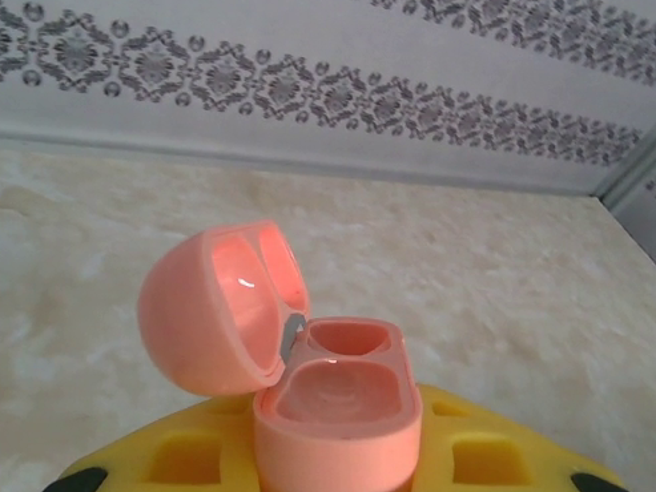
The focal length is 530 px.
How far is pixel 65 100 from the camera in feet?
1.417

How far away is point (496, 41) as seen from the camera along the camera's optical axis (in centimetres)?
53.1

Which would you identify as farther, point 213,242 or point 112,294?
point 112,294

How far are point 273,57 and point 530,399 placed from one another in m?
0.370

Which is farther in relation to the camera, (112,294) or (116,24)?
(116,24)

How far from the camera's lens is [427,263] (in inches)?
20.10

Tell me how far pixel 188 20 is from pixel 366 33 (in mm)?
161

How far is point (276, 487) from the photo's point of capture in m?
0.062

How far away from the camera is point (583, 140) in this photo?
70.7 centimetres

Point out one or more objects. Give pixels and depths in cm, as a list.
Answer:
- coral case [339, 426]: 6.1 cm

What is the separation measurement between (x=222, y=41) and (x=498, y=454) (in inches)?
17.03

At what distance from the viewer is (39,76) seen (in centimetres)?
41.0

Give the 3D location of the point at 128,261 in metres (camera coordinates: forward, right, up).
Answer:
(0.381, -0.145, -0.011)

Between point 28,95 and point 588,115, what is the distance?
638 mm

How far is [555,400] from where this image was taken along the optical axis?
450 millimetres

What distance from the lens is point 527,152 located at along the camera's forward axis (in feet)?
2.257

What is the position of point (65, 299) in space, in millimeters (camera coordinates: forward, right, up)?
(342, -171, -35)

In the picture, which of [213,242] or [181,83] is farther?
[181,83]
